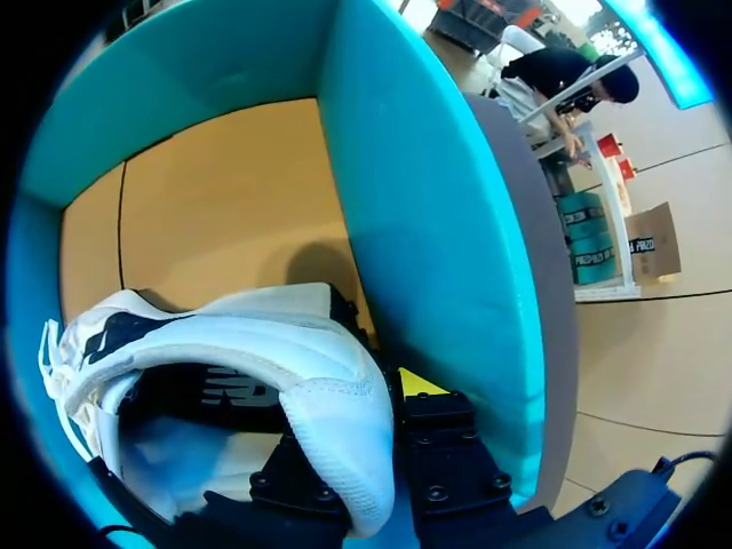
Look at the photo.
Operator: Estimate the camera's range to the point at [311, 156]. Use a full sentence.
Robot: From where the picture was taken, the point at [311, 156] is about 17.2cm away.
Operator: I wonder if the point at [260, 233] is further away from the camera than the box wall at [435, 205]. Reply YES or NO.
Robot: YES
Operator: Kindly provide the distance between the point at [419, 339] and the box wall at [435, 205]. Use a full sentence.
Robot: The Euclidean distance from the point at [419, 339] to the box wall at [435, 205] measures 6.7cm.
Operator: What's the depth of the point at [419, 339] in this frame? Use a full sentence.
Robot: The camera sees the point at [419, 339] at a depth of 11.6cm.
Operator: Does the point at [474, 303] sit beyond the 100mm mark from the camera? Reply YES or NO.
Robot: NO
